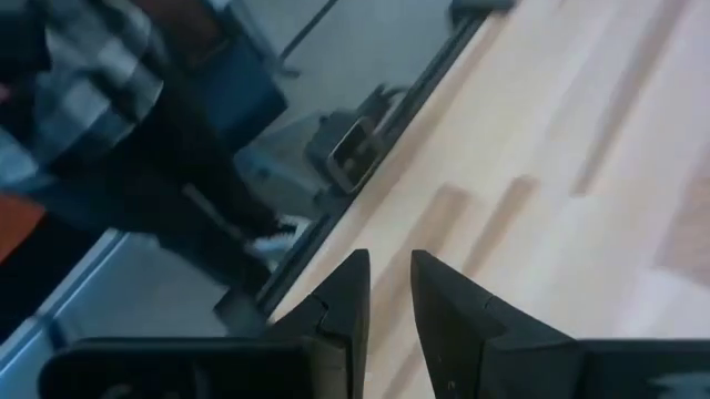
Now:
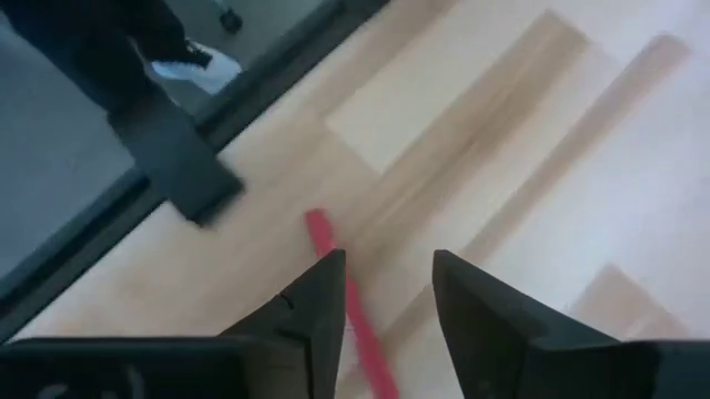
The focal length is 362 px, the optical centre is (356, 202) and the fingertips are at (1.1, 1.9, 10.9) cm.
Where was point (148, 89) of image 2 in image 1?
[247, 263]
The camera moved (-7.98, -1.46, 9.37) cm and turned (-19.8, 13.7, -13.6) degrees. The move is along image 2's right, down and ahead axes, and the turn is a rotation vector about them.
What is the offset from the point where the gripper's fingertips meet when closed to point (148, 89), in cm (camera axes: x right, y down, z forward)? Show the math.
In image 1: (247, 263)
Lens distortion: small
Without the rotation = (247, 263) rotated by (19.8, -13.7, 13.6) degrees = (143, 94)
Shift in x = 143 - 148 = -5 px, too small to triangulate
Estimated depth ~ 15.2 cm
Right of the camera = (x - centre x) * depth / focal length = (148 - 356) * 15.2 / 362 = -8.7 cm
Down from the camera = (y - centre y) * depth / focal length = (89 - 202) * 15.2 / 362 = -4.7 cm
Offset = (right, down, depth) - fingertips = (-8.7, -4.7, 15.2) - (1.1, 1.9, 10.9) = (-9.8, -6.6, 4.3) cm
Would the fingertips close on that exact spot? no
